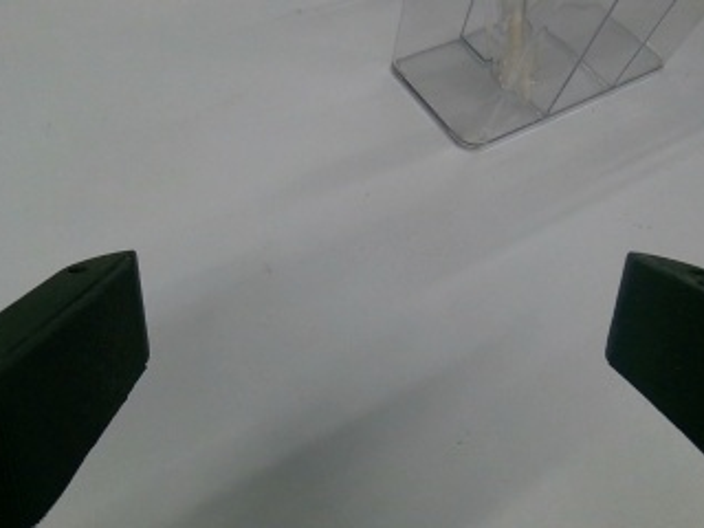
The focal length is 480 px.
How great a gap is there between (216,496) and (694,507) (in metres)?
0.135

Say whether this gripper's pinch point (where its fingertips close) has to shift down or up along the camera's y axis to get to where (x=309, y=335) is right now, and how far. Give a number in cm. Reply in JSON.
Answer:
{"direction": "down", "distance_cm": 2.1}

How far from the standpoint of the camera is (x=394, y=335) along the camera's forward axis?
15.5cm

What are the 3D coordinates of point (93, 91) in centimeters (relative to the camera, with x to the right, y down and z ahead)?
(-10.6, -7.1, 19.4)

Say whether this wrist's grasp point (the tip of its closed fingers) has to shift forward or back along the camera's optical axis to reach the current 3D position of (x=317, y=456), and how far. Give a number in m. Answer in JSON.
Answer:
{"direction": "forward", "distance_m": 0.023}

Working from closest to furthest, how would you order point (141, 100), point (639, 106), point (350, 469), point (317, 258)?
point (350, 469)
point (317, 258)
point (141, 100)
point (639, 106)

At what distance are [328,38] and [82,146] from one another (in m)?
0.118

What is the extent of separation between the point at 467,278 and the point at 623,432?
0.219ft

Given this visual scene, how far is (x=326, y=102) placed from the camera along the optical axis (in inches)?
7.98

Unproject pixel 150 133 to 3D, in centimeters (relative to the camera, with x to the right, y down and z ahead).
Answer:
(-7.9, -5.1, 18.6)

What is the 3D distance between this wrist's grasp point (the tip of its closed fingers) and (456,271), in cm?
6.3

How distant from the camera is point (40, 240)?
0.521 ft

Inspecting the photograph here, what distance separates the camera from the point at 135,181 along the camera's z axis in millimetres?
174

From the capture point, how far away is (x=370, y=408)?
0.143 m

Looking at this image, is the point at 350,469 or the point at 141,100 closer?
the point at 350,469

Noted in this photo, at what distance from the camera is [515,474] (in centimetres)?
13.8

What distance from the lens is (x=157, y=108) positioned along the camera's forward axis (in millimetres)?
192

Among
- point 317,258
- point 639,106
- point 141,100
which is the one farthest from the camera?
point 639,106

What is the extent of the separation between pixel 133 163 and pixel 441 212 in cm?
11.7

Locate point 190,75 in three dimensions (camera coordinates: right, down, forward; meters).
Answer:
(-0.069, -0.081, 0.203)

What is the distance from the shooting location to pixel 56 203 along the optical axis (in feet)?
0.545

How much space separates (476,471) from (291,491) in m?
0.053

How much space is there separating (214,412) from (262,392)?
0.015 metres

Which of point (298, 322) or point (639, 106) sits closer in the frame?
point (298, 322)

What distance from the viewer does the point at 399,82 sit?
0.698 feet

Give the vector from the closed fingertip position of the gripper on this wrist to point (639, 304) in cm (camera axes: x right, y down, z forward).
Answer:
(4.5, 0.6, -2.3)

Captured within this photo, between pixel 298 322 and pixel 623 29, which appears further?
pixel 623 29
